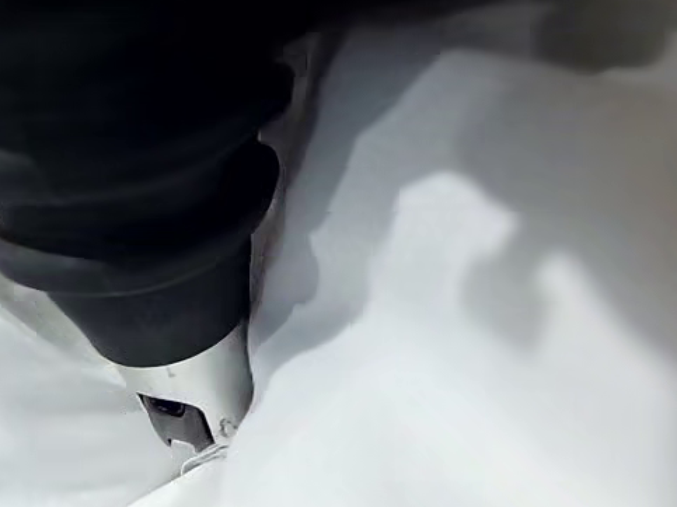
Depth of the surface at column 393, row 271 from the viewer? [mm] 69mm
Estimate how far from the lens the surface at column 217, row 425 is. [mm] 81mm
In this picture, how far from the camera is the surface at column 362, row 70? [mm] 73mm
How far into the scene is the surface at column 402, row 392, counting from the camera? [mm] 64mm
What's the camera depth reading for the surface at column 409, row 349? [mm] 66mm
I want to know how far the surface at column 475, row 355 is from the camera. [mm] 62mm
Find the distance between the surface at column 466, row 336 and the camera. [mm] 63mm
